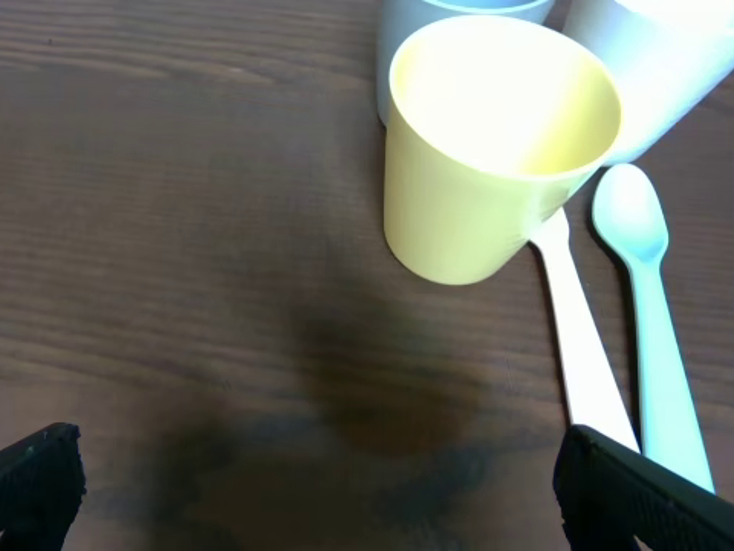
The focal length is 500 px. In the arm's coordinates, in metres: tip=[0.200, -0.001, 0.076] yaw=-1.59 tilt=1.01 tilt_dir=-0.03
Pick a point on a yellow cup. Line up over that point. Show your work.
Yellow cup: pixel (503, 123)
Where the gripper would land: (302, 509)
Error right in the picture ≈ 0.080 m
Error up in the picture ≈ 0.141 m
Picture right, in the arm's axes = (cos(yaw), sin(yaw)) = (cos(-1.59), sin(-1.59)) = (-0.019, -1.000)
Picture up, in the arm's axes = (-sin(yaw), cos(yaw)) = (1.000, -0.019)
Move = error right * picture right + error up * picture up = 0.080 * (-0.019, -1.000) + 0.141 * (1.000, -0.019) = (0.139, -0.083) m
New position = tip + move = (0.200, -0.001) + (0.139, -0.083) = (0.339, -0.084) m
Distance to move = sqrt(0.139^2 + (-0.083)^2) = 0.162 m
Lined up before the move (within 0.02 m)? 0.162 >= 0.02, so no
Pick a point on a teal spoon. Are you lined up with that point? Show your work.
Teal spoon: pixel (630, 222)
Where the gripper would land: (302, 509)
Error right in the picture ≈ 0.150 m
Error up in the picture ≈ 0.121 m
Picture right, in the arm's axes = (cos(yaw), sin(yaw)) = (cos(-1.59), sin(-1.59)) = (-0.019, -1.000)
Picture up, in the arm's axes = (-sin(yaw), cos(yaw)) = (1.000, -0.019)
Move = error right * picture right + error up * picture up = 0.150 * (-0.019, -1.000) + 0.121 * (1.000, -0.019) = (0.118, -0.152) m
New position = tip + move = (0.200, -0.001) + (0.118, -0.152) = (0.318, -0.153) m
Distance to move = sqrt(0.118^2 + (-0.152)^2) = 0.192 m
Lined up (within 0.02 m)? 0.192 >= 0.02, so no
